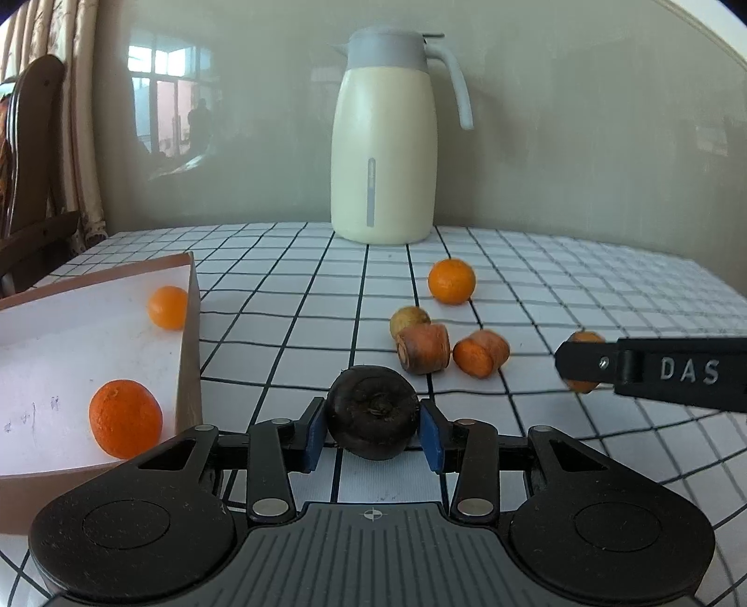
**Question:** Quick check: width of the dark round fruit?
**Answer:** Just about 3.8cm.

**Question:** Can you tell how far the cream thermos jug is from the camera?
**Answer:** About 34.1cm from the camera.

